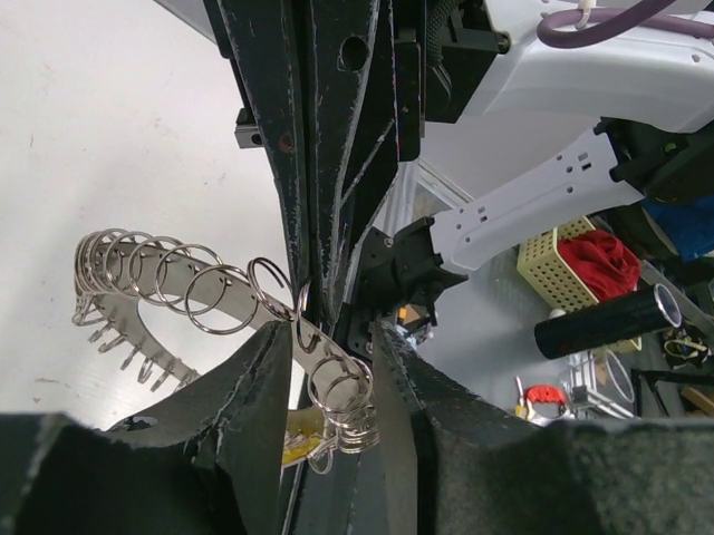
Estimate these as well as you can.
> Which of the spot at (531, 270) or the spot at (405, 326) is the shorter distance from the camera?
Going with the spot at (405, 326).
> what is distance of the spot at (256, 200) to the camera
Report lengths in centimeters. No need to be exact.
59 centimeters, roughly.
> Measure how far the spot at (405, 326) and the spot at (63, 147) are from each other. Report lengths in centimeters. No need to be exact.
That's roughly 46 centimeters.
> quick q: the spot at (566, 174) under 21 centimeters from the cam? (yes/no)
no
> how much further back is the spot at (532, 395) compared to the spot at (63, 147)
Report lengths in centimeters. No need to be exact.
33 centimeters, approximately.
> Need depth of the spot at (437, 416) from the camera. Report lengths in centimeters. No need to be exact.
Estimated at 8 centimeters.
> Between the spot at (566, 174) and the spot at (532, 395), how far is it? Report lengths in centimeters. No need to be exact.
About 45 centimeters.
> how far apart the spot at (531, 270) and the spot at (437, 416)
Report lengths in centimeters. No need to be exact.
Approximately 88 centimeters.
